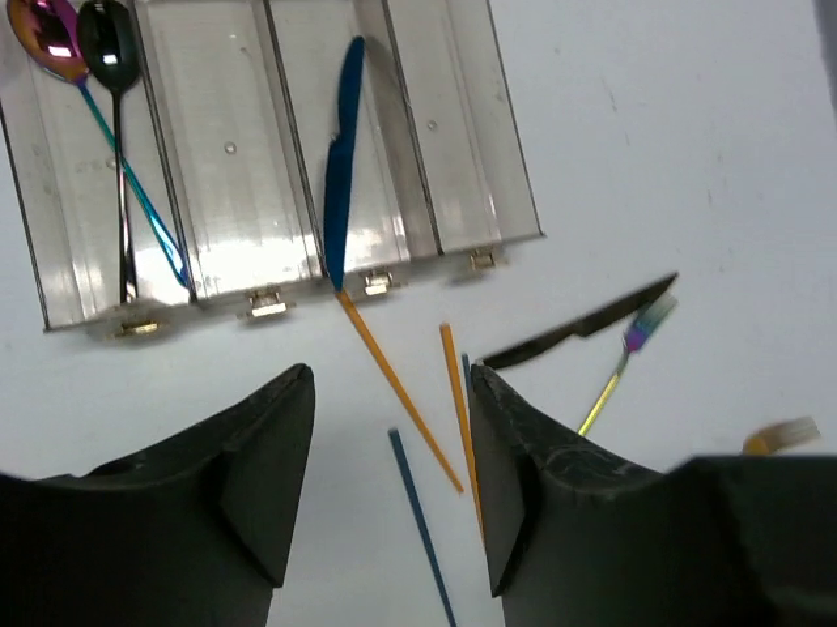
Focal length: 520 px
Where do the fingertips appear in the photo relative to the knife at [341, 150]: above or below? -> Below.
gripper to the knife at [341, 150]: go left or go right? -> Left.
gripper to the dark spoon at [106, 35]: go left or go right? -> Left.
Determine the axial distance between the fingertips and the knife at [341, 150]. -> 10.2in.
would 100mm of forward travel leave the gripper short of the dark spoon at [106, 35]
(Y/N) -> Y.
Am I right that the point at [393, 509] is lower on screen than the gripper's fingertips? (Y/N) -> Y.
